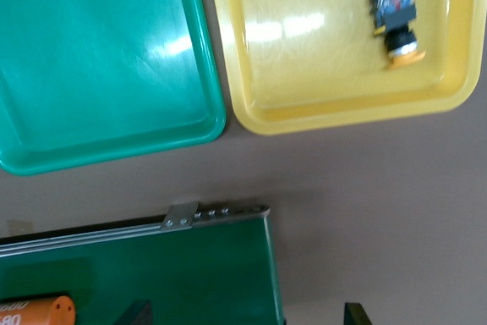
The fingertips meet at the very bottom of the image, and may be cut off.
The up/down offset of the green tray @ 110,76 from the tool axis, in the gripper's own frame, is 0.160 meters up.
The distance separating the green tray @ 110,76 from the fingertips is 0.304 meters.
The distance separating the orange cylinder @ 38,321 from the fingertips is 0.290 meters.
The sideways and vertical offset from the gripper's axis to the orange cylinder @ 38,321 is 0.226 meters left and 0.090 meters down.
